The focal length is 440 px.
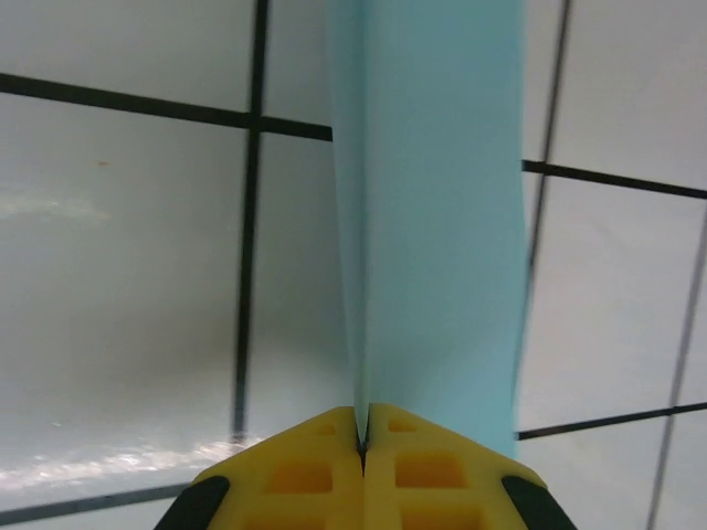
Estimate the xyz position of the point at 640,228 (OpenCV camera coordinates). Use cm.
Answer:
(11.6, -1.7, 17.5)

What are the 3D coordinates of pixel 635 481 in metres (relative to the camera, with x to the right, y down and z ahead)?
(0.131, 0.099, 0.201)

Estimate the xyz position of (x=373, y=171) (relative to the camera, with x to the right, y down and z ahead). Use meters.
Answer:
(0.006, -0.028, 0.126)

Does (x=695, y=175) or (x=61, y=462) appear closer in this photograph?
(x=61, y=462)

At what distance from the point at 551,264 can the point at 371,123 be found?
0.086 metres

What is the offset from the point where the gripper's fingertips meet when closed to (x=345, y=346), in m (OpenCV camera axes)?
(-0.004, -0.011, 0.038)

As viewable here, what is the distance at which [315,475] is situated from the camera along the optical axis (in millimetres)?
71

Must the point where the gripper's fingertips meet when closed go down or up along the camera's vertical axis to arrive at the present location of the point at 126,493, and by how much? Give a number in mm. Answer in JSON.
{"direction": "down", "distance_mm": 24}

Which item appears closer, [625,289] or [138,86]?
[138,86]

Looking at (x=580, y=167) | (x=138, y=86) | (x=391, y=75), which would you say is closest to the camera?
(x=138, y=86)

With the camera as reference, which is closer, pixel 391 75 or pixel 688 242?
pixel 391 75

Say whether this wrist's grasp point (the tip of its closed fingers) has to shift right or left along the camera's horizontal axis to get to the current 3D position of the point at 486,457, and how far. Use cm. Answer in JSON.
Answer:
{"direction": "right", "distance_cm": 1.9}

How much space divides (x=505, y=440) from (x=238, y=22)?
0.533ft

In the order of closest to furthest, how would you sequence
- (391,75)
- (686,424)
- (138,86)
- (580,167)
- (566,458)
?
(138,86) → (391,75) → (580,167) → (566,458) → (686,424)

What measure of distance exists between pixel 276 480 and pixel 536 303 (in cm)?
12.1

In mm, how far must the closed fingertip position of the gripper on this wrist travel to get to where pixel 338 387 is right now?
40

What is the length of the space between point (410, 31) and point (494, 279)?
83mm

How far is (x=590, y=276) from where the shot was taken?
16.8cm

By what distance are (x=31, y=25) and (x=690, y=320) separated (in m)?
0.259

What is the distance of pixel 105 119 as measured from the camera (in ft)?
0.324

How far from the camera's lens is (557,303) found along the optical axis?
16.3 cm

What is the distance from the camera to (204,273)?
4.43 inches

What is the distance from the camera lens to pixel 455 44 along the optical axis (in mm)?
130

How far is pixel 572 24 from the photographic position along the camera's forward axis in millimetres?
146

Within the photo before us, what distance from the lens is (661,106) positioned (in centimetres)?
16.9

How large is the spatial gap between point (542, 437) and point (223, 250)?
143mm

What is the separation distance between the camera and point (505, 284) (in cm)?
15.2
